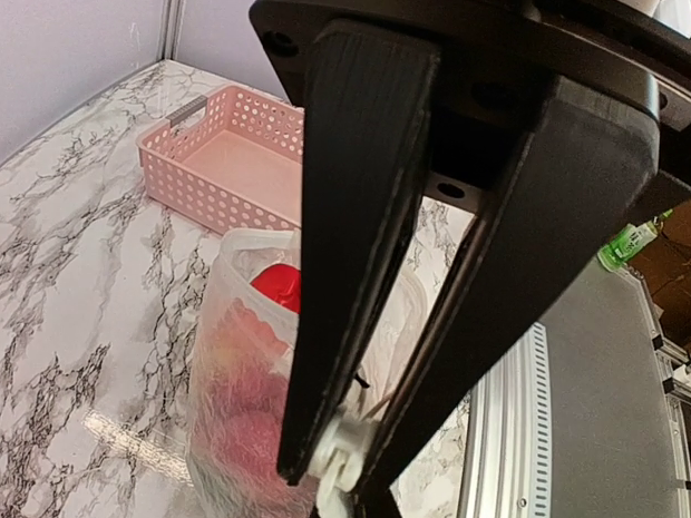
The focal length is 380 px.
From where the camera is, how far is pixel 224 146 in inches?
20.96

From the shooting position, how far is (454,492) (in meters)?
0.324

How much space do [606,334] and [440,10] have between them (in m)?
0.732

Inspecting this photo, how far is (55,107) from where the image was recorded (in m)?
0.455

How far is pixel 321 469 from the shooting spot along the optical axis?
6.3 centimetres

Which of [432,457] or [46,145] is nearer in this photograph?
[432,457]

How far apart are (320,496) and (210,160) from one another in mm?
513

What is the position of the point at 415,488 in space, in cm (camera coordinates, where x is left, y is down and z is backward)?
(-6.7, 22.4, -31.7)

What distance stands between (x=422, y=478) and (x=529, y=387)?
21.0 centimetres

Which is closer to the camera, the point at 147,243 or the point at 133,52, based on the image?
the point at 147,243

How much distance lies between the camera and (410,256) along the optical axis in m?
0.522

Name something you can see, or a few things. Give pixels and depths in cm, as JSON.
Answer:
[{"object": "zipper", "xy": [343, 467], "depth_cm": 6.4}]

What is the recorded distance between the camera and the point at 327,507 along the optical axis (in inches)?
2.46

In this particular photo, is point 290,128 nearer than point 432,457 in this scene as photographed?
No

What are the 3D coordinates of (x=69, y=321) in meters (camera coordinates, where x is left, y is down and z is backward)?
(0.276, 0.060, -0.303)

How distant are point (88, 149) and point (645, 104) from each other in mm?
596

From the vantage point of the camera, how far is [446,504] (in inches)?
12.36

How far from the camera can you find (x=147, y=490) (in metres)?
0.242
